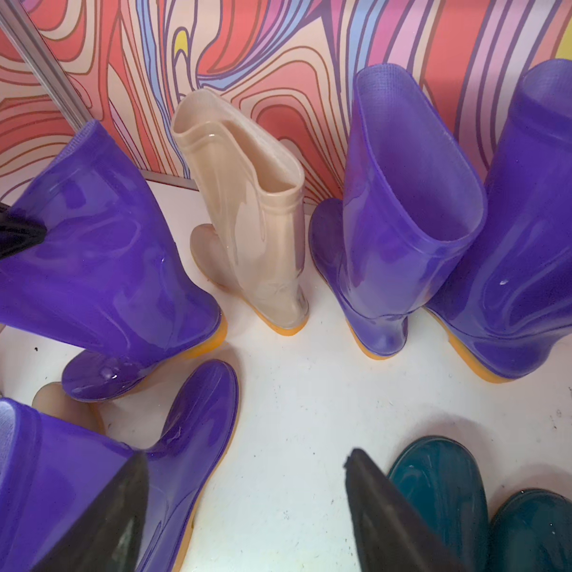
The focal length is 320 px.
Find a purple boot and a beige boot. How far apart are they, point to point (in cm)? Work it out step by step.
Purple boot: at (391, 239), depth ≈ 20.7 cm
Beige boot: at (248, 173), depth ≈ 25.4 cm
Offset across the image ≈ 10.8 cm
Depth offset = 25.4 − 20.7 = 4.7 cm
Straight-line distance = √(offset across the image² + depth offset²) = √(10.8² + 4.7²) = 11.8 cm
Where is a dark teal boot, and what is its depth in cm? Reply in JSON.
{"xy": [435, 475], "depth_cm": 30.2}
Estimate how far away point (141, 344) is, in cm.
36.6
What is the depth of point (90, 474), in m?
0.215
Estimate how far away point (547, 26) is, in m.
0.287
